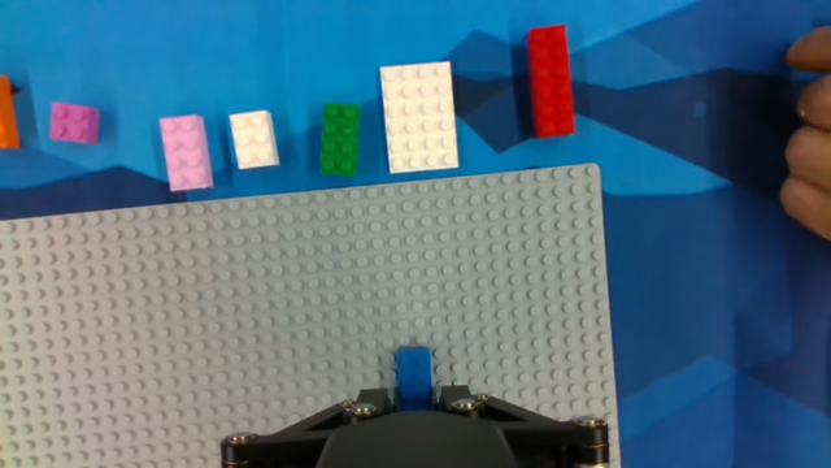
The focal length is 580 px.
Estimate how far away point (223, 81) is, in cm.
27.0
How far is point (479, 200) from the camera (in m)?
0.28
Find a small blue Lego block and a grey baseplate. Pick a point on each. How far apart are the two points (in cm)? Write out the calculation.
Small blue Lego block: pixel (413, 369), depth: about 27.1 cm
Grey baseplate: pixel (260, 299), depth: about 27.9 cm
Gap across the image: about 8.0 cm
Depth gap = 27.9 - 27.1 = 0.8 cm
Distance = sqrt(gap across the image^2 + depth gap^2) = sqrt(8.0^2 + 0.8^2) = 8.0 cm
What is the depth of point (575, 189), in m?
0.28
